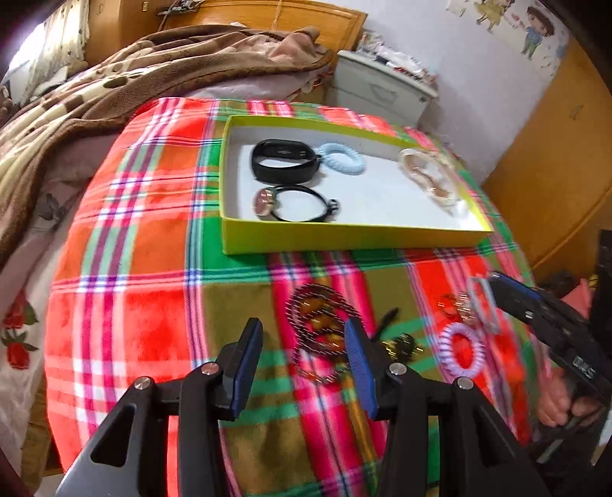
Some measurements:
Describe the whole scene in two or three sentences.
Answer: A bright plaid cloth covers a surface in what looks like a bedroom, holding a shallow yellow-green box with a white inside and a few bands and hair ties in it. More hair ties and small accessories lie on the cloth in front of the box, near a black gripper, and part of another device and a hand show at the right. Behind are a brown patterned blanket, a small pale cabinet with clutter on top, wooden furniture and a wall with cartoon pictures.
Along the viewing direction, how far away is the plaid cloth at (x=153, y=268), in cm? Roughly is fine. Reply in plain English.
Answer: The plaid cloth at (x=153, y=268) is at a depth of 13 centimeters.
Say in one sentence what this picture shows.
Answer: A black gripper with blue-lined fingers reaches toward hair ties and other small accessories on a plaid cloth, with a shallow box of similar items behind them.
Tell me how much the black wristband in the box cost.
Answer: I can't tell its price from the photo.
